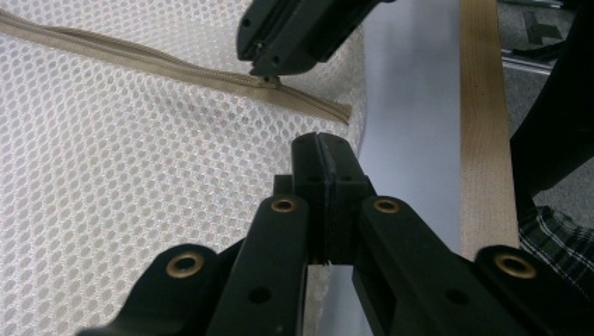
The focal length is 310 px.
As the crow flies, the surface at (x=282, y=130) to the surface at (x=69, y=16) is 11.7 cm.
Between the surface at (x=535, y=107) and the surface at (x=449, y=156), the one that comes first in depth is the surface at (x=449, y=156).
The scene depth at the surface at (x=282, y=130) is 11.4 cm.
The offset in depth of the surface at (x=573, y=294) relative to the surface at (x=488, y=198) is -8.1 cm.
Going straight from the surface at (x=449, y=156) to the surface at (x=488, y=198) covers 2.9 cm.
